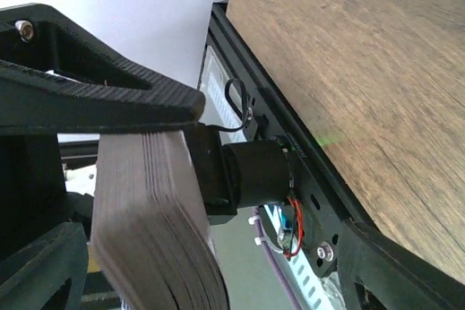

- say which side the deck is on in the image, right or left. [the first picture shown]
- Left.
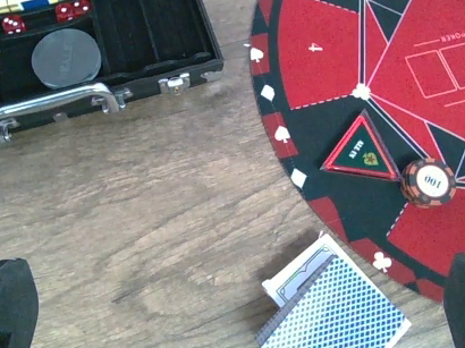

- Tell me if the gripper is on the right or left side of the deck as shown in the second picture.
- Left.
